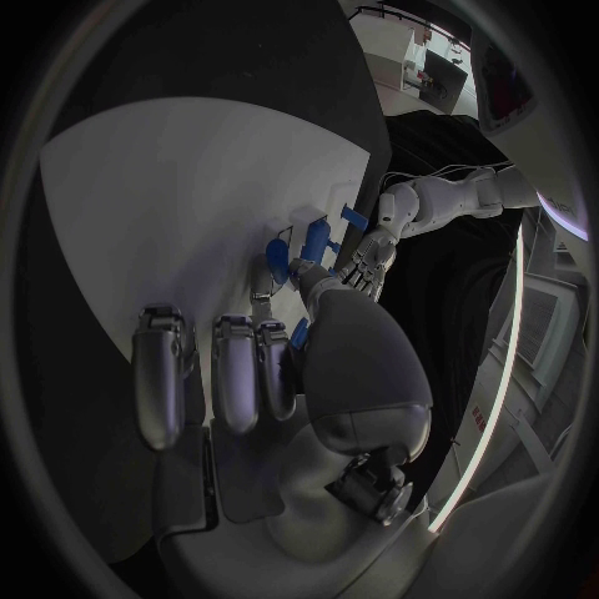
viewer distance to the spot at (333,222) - 9.5 in
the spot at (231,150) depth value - 2.7 in
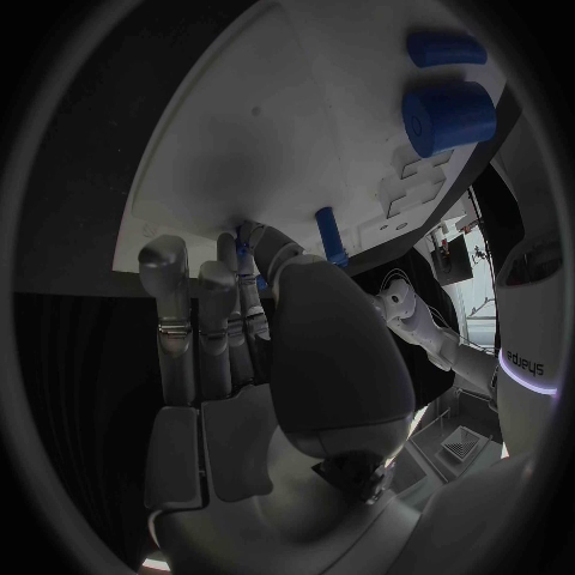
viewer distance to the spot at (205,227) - 4.2 in
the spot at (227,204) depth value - 3.7 in
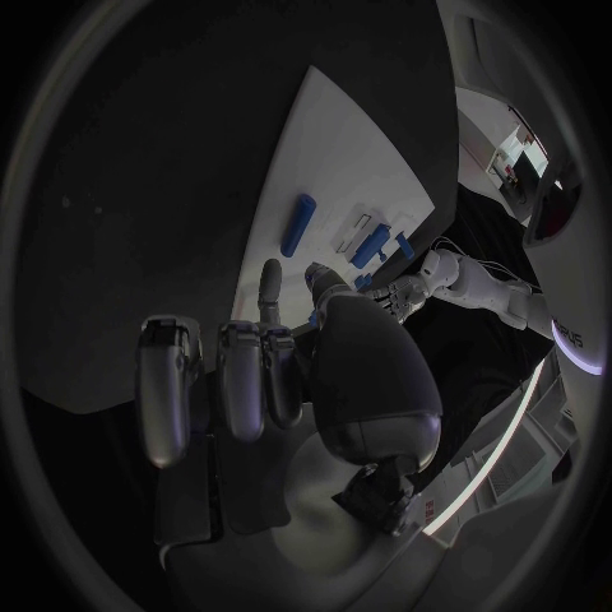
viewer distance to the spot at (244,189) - 4.1 in
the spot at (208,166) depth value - 3.1 in
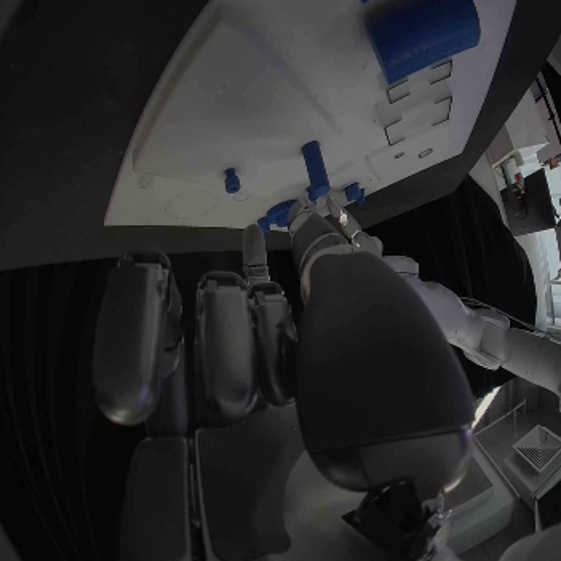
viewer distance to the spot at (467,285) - 43.7 in
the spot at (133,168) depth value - 4.9 in
